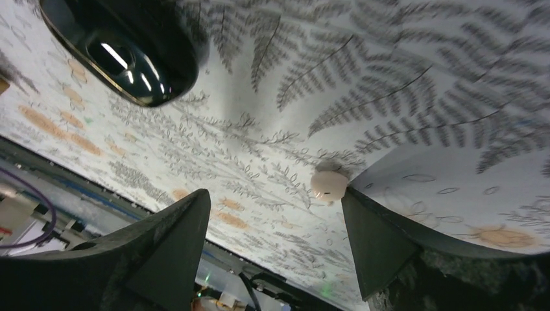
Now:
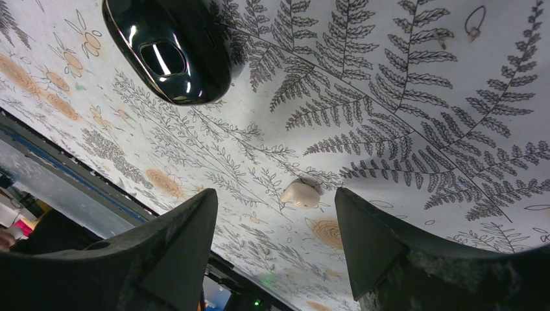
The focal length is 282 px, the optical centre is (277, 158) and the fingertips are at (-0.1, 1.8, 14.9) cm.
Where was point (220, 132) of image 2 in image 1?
[217, 132]
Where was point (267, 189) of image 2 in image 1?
[286, 187]
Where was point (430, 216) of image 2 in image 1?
[489, 182]
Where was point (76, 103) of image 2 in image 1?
[93, 138]
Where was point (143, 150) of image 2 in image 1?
[161, 171]
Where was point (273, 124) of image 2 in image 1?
[264, 108]
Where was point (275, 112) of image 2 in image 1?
[260, 92]
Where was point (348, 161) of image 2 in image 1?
[361, 130]
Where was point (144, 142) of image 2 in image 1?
[158, 162]
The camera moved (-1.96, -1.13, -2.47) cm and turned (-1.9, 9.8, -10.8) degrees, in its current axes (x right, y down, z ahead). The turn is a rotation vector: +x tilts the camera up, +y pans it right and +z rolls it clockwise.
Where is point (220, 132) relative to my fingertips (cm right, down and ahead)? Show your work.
In image 1: (217, 132)
Lens distortion: small
Corrected for the turn = (217, 132) rotated by (1.9, -9.8, 10.8) degrees = (171, 105)
Parallax in x = 171 − 220 = -49 px
Pixels from centre = 171 − 277 = -106 px
Depth = (focal length × move right − pixels from centre × move ahead) / parallax = (282 × (-1.96) − (-106) × (-2.47)) / (-49) = (-552.72 − 261.82) / (-49) = -814.54 / (-49) = 16.6 cm
Right of the camera = (x − centre x) × depth / focal length = (220 − 277) × 16.6 / 282 = -3.4 cm
Down from the camera = (y − centre y) × depth / focal length = (132 − 158) × 16.6 / 282 = -1.5 cm
Offset = (right, down, depth) − fingertips = (-3.4, -1.5, 16.6) − (-0.1, 1.8, 14.9) = (-3.3, -3.3, 1.7) cm
Would closing now pinch that exact spot? no
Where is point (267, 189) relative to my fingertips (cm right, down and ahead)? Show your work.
In image 1: (286, 187)
Lens distortion: small
Corrected for the turn = (286, 187) rotated by (1.9, -9.8, 10.8) degrees = (233, 174)
Parallax in x = 233 − 267 = -34 px
Pixels from centre = 233 − 277 = -44 px
Depth = (focal length × move right − pixels from centre × move ahead) / parallax = (282 × (-1.96) − (-44) × (-2.47)) / (-34) = (-552.72 − 108.68) / (-34) = -661.4 / (-34) = 19.5 cm
Right of the camera = (x − centre x) × depth / focal length = (267 − 277) × 19.5 / 282 = -0.7 cm
Down from the camera = (y − centre y) × depth / focal length = (189 − 158) × 19.5 / 282 = 2.1 cm
Offset = (right, down, depth) − fingertips = (-0.7, 2.1, 19.5) − (-0.1, 1.8, 14.9) = (-0.6, 0.3, 4.6) cm
Would closing now pinch that exact spot? no
